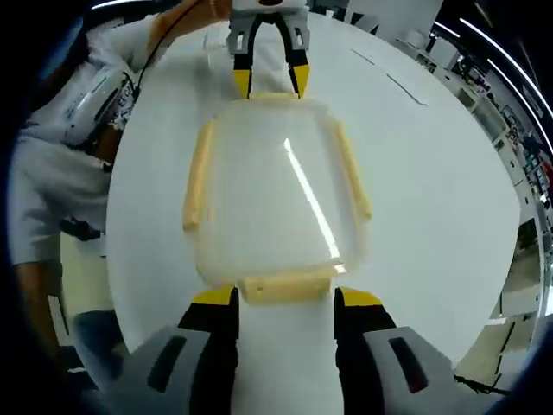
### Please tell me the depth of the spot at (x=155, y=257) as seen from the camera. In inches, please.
Roughly 4.9in.

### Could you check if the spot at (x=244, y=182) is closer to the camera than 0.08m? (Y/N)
N.

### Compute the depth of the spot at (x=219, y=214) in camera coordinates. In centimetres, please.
Roughly 14.3cm.

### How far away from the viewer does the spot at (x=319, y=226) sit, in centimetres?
Roughly 14.8cm.

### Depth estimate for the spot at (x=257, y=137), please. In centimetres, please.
Roughly 17.8cm.

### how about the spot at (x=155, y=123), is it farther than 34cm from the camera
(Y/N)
N.

